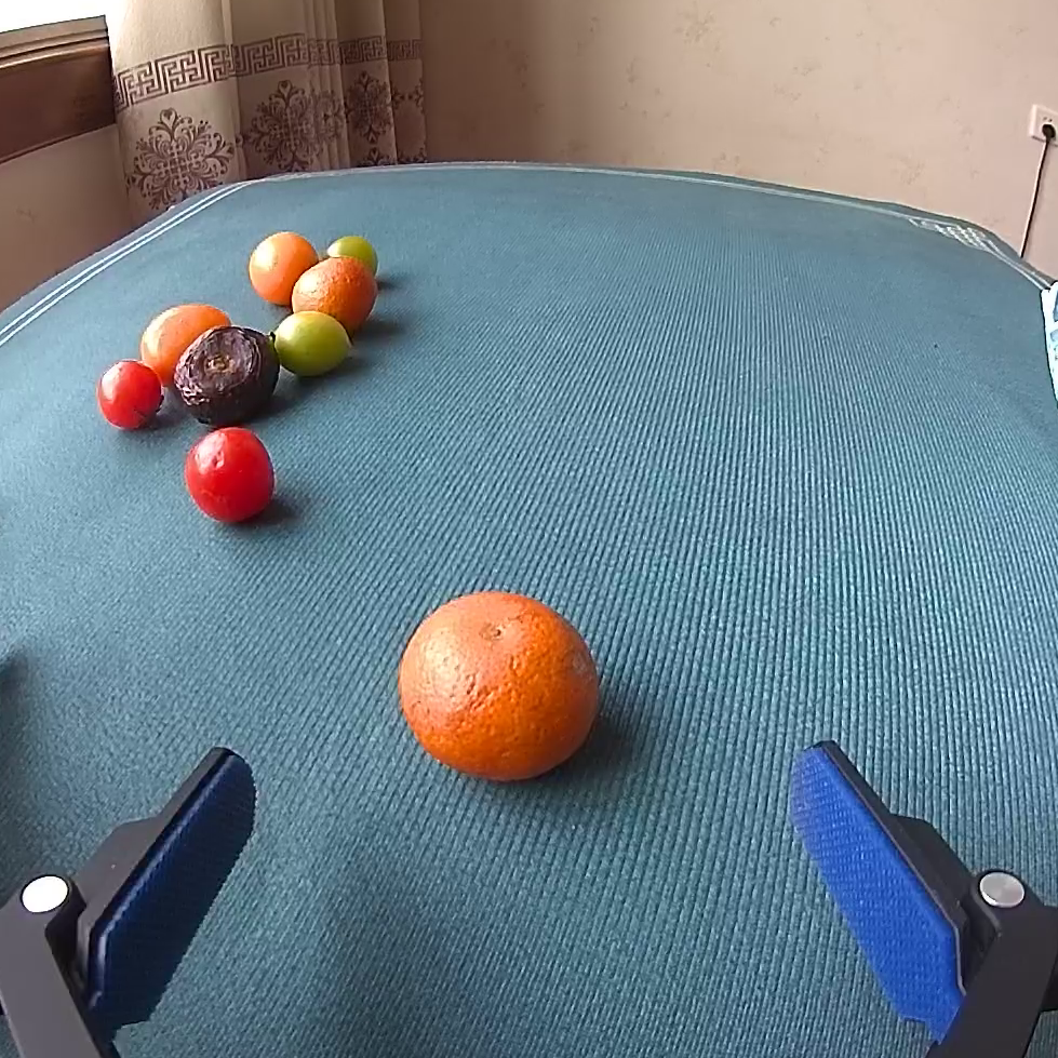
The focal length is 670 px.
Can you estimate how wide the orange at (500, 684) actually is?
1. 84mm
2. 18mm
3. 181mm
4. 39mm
4
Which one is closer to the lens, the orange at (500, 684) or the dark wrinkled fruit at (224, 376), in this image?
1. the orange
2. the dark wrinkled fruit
1
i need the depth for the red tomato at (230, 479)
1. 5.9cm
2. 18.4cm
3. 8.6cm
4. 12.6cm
2
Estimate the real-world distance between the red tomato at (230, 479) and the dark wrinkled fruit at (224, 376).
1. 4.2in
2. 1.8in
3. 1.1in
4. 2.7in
4
